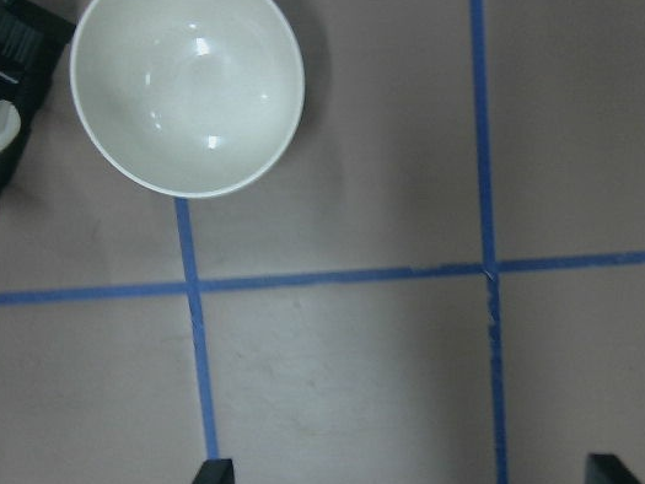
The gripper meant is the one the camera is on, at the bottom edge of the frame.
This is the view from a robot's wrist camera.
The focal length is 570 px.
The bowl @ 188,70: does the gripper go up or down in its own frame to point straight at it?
up

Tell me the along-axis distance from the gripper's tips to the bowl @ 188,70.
~295 millimetres

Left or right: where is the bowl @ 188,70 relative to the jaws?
left

